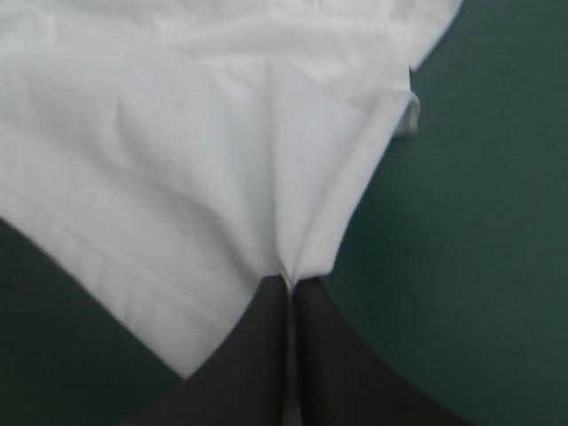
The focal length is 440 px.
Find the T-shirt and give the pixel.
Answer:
(178,151)

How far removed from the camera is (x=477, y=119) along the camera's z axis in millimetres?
260

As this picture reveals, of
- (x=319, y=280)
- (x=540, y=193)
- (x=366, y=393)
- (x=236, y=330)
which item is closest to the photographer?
(x=366, y=393)

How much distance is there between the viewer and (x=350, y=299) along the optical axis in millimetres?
273

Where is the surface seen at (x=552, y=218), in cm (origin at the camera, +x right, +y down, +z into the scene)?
(15.4, 1.5, 25.3)

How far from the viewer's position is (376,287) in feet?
0.888

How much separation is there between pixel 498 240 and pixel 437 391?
9.8 centimetres

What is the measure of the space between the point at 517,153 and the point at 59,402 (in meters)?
0.336

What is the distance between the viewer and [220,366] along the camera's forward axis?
3.00 inches

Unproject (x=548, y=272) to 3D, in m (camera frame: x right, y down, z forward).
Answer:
(0.152, 0.046, 0.254)

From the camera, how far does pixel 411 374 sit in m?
0.268

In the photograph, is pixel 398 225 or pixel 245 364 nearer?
pixel 245 364

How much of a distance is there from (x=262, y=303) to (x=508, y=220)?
0.208m

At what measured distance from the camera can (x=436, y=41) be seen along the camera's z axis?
263mm

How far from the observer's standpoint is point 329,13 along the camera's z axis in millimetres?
270

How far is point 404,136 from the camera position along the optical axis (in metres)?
0.267

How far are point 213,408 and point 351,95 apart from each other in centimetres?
22.5

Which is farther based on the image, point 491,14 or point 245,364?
point 491,14
